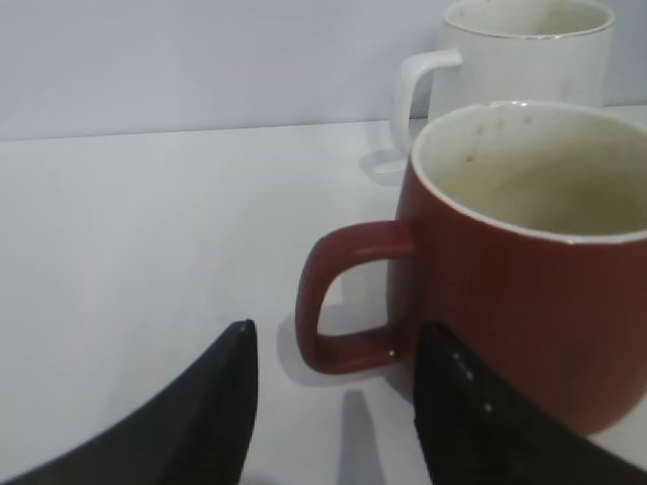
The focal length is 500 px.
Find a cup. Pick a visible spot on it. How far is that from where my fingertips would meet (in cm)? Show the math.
Where the fingertips would meet: pixel (334, 372), depth ≈ 12.0 cm
Cup: pixel (503, 50), depth ≈ 22.5 cm
Ahead = object depth − fingertip depth = 22.5 − 12.0 = 10.5 cm
Right of the fingertips ≈ 7.8 cm
Down from the fingertips ≈ -11.4 cm
Distance = √(ahead² + right² + down²) = √(10.5² + 7.8² + (-11.4)²) = 17.4 cm
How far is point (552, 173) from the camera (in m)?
0.177
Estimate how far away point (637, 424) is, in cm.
15.8
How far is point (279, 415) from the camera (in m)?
0.168
